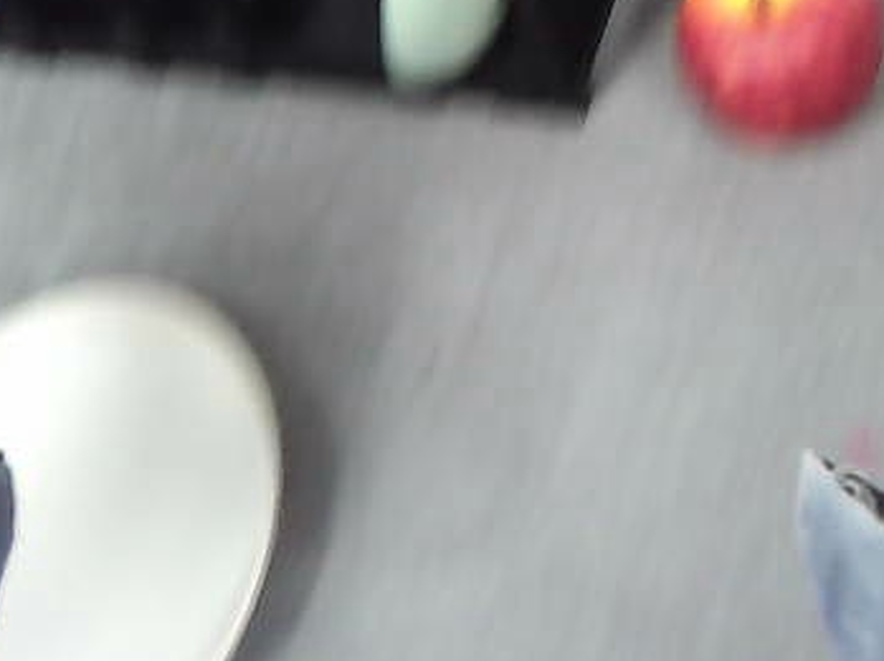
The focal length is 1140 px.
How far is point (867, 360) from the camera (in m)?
0.387
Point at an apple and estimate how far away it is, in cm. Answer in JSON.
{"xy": [781, 18], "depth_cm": 39.2}
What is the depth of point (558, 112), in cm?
47.7
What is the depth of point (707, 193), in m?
0.439
